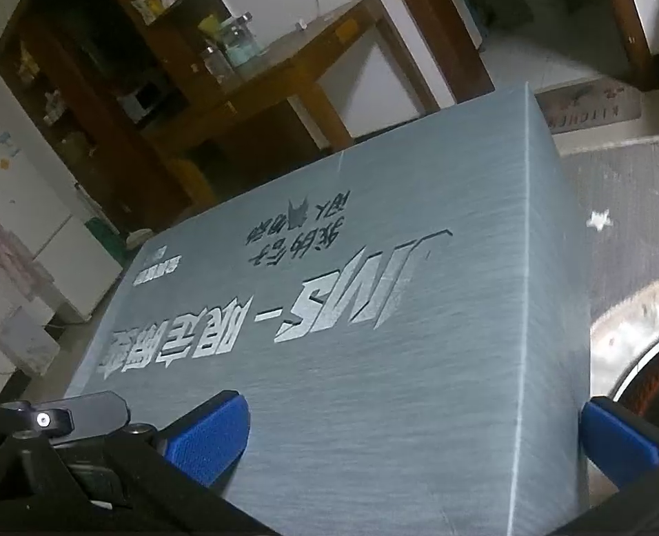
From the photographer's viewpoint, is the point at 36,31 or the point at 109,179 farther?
the point at 109,179

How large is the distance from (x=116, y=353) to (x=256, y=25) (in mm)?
2273

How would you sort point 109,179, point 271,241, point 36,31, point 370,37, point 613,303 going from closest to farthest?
point 271,241 → point 613,303 → point 370,37 → point 36,31 → point 109,179

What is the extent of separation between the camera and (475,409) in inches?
4.08

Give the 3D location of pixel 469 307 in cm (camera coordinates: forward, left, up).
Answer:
(12.3, -3.4, -1.0)

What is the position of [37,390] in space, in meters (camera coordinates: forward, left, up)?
(3.072, 2.051, -0.813)

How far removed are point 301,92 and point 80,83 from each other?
2.502m

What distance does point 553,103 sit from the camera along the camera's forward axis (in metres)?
1.974

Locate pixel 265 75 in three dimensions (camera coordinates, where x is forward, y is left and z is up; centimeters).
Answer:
(148.3, 21.0, 58.1)

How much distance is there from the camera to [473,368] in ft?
0.363

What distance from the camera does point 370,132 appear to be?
2405mm

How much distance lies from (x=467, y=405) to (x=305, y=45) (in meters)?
1.531

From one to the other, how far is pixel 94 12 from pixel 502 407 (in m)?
4.049

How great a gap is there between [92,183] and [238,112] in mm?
2592

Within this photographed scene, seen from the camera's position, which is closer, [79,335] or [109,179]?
[79,335]

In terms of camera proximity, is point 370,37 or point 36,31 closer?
point 370,37

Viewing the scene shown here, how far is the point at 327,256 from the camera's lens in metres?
0.174

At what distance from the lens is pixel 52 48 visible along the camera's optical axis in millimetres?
2991

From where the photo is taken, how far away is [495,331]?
11.3cm

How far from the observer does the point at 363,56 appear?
2122 mm

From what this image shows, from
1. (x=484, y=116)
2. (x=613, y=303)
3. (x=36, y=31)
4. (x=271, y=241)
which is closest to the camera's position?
(x=484, y=116)

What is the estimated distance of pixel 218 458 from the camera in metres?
0.123

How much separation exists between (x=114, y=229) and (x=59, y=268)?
675 mm
